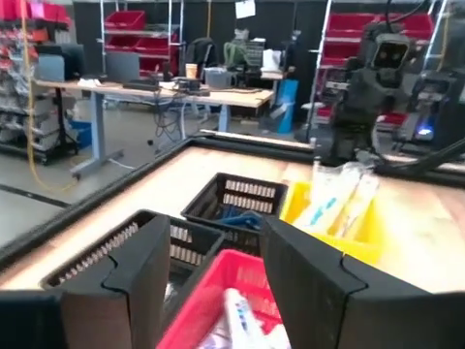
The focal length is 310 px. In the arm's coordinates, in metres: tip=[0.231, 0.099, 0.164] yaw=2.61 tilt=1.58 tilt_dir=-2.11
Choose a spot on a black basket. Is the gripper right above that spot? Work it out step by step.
Black basket: pixel (236, 193)
Where the gripper would land: below the image
Gap right in the image ≈ 0.074 m
Gap up in the image ≈ 0.369 m
Image right, in the arm's axes = (cos(yaw), sin(yaw)) = (cos(2.61), sin(2.61)) = (-0.862, 0.507)
Image up, in the arm's axes = (-sin(yaw), cos(yaw)) = (-0.507, -0.862)
Move = gap right * image right + gap up * image up = 0.074 * (-0.862, 0.507) + 0.369 * (-0.507, -0.862) = (-0.251, -0.281) m
Goal = tip + move = (0.231, 0.099) + (-0.251, -0.281) = (-0.020, -0.182) m
Distance to move = sqrt((-0.251)^2 + (-0.281)^2) = 0.377 m
Lined up (within 0.02 m)? 0.377 >= 0.02, so no
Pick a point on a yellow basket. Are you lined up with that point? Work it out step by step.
Yellow basket: pixel (363, 247)
Where the gripper would land: below the image
Gap right in the image ≈ 0.180 m
Gap up in the image ≈ 0.187 m
Image right, in the arm's axes = (cos(yaw), sin(yaw)) = (cos(2.61), sin(2.61)) = (-0.862, 0.507)
Image up, in the arm's axes = (-sin(yaw), cos(yaw)) = (-0.507, -0.862)
Move = gap right * image right + gap up * image up = 0.180 * (-0.862, 0.507) + 0.187 * (-0.507, -0.862) = (-0.250, -0.070) m
Goal = tip + move = (0.231, 0.099) + (-0.250, -0.070) = (-0.019, 0.029) m
Distance to move = sqrt((-0.250)^2 + (-0.070)^2) = 0.260 m
Lined up (within 0.02 m)? 0.260 >= 0.02, so no
